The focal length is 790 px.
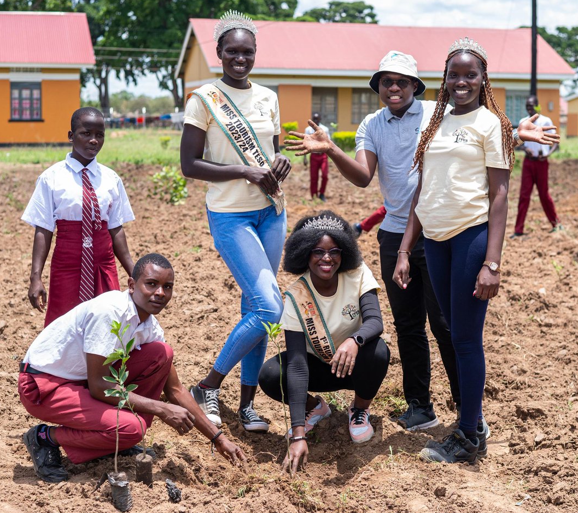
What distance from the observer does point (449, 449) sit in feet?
13.5

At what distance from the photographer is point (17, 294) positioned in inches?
289

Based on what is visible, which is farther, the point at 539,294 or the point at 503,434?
the point at 539,294

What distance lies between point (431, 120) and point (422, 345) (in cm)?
133

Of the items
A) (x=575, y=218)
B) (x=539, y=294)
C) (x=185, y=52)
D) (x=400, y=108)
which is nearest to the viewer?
(x=400, y=108)

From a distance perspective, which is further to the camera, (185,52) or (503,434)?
(185,52)

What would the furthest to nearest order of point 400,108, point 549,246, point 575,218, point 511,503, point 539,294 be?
point 575,218
point 549,246
point 539,294
point 400,108
point 511,503

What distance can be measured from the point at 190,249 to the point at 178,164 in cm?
754

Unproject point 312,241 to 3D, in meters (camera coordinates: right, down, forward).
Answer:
(0.13, -0.08, 4.21)

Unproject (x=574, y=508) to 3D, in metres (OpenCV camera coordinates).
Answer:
(1.30, 1.15, 3.58)

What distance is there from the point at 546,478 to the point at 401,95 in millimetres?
2116

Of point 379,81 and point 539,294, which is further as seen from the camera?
point 539,294

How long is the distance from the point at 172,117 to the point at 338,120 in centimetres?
1311

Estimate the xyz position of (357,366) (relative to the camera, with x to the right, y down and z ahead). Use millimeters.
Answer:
(376, 601, 4296)

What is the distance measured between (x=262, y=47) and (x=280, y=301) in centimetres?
2600

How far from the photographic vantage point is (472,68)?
12.6 ft

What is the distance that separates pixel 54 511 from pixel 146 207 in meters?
8.07

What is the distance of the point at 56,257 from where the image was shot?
4.32 meters

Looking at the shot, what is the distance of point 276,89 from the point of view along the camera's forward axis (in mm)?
28929

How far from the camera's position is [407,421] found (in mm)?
4609

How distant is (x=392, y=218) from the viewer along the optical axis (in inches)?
176

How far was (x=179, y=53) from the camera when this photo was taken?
39.6m

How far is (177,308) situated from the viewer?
6.83 metres
